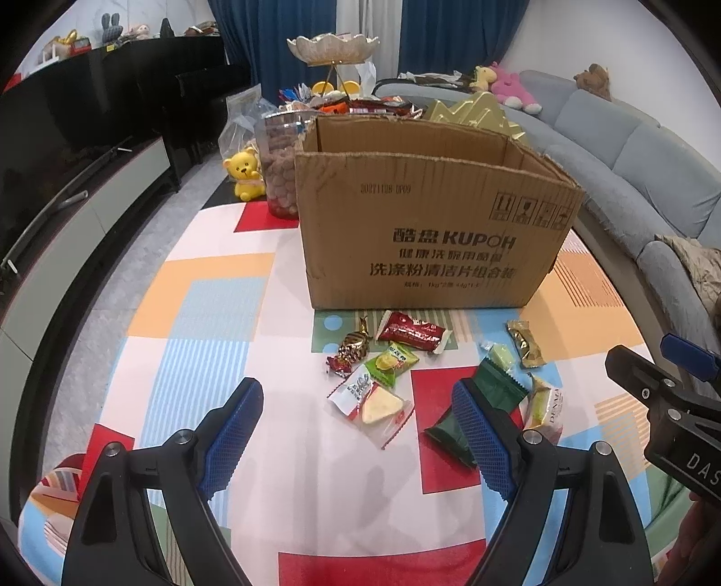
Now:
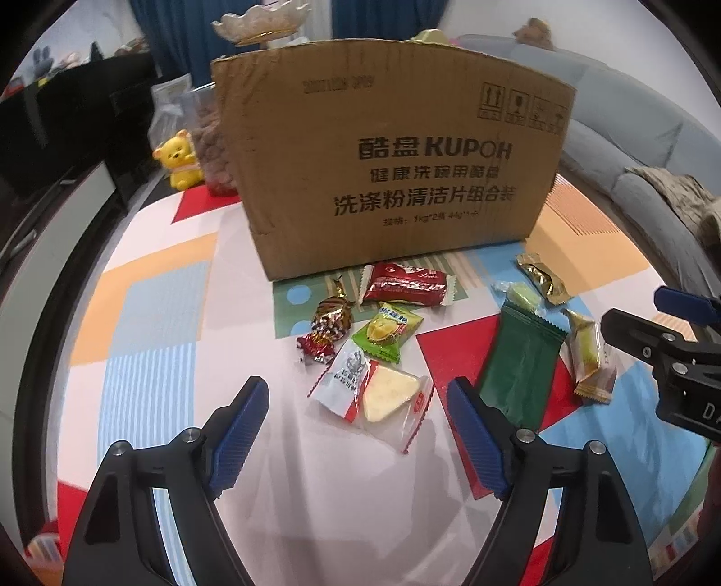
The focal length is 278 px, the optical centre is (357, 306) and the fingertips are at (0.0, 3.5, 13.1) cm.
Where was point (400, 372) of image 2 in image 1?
[393, 394]
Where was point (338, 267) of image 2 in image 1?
[366, 308]
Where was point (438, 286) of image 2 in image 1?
[434, 338]
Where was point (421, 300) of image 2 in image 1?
[420, 345]
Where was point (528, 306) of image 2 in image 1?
[502, 364]
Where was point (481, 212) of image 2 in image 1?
[483, 284]
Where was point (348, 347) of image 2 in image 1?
[361, 369]
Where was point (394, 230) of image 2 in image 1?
[412, 290]
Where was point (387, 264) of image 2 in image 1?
[401, 315]
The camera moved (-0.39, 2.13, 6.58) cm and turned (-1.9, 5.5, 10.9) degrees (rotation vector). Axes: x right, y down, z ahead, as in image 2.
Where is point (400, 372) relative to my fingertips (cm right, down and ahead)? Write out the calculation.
Same point in image 1: (393, 394)
Lens distortion: too large to triangulate
Depth by eye: about 14.3 cm
Right of the camera = (x - centre x) * depth / focal length = (400 - 357) * 14.3 / 278 = 2.2 cm
Down from the camera = (y - centre y) * depth / focal length = (372 - 306) * 14.3 / 278 = 3.4 cm
Offset = (right, down, depth) - fingertips = (2.2, 3.4, 14.3) - (0.0, 3.5, 13.1) = (2.2, -0.1, 1.2) cm
Between the fingers? maybe
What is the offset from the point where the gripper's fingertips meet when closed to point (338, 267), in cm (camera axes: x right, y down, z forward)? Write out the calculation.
Same point in image 1: (366, 308)
Lens distortion: small
With the camera's turn undone = (366, 308) rotated by (1.9, -5.5, -10.9) degrees = (339, 300)
Shift in y = 300 - 267 = 33 px
Pixels from centre = 300 - 306 = -6 px
Depth = (focal length * move down - pixels from centre * move ahead) / shift = (278 * 2.13 - (-6) * 6.58) / 33 = (592.14 - (-39.48)) / 33 = 631.62 / 33 = 19.1 cm
Right of the camera = (x - centre x) * depth / focal length = (338 - 357) * 19.1 / 278 = -1.3 cm
Down from the camera = (y - centre y) * depth / focal length = (267 - 306) * 19.1 / 278 = -2.7 cm
Offset = (right, down, depth) - fingertips = (-1.3, -2.7, 19.1) - (0.0, 3.5, 13.1) = (-1.3, -6.2, 6.0) cm
Between the fingers? no
